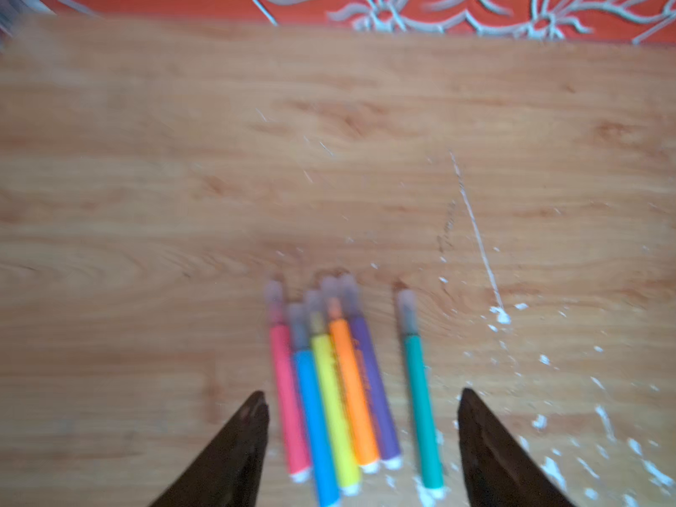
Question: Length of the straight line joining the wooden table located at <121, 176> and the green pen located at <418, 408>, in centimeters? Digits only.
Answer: 34

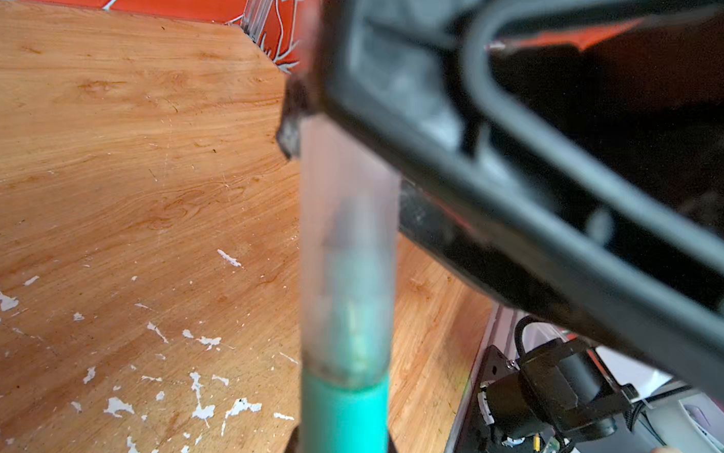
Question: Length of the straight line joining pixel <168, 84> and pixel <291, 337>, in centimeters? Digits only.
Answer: 38

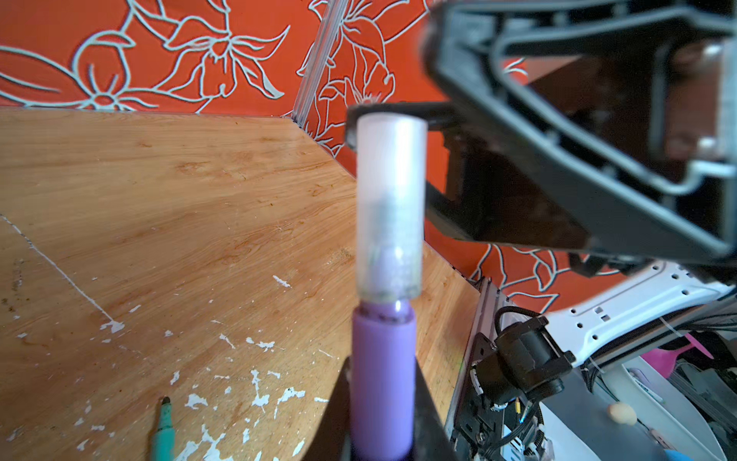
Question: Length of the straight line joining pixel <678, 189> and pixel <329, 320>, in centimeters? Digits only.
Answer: 37

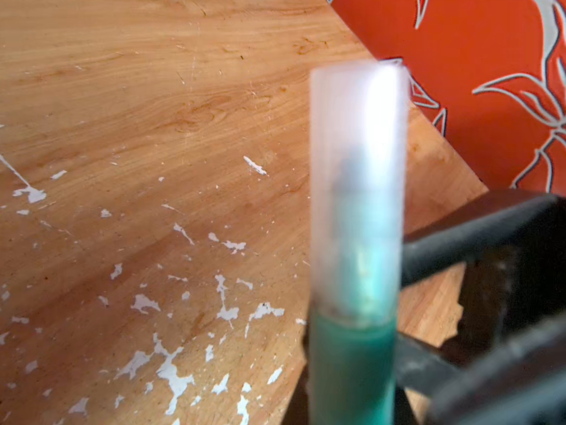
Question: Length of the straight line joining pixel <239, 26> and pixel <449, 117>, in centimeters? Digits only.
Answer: 43

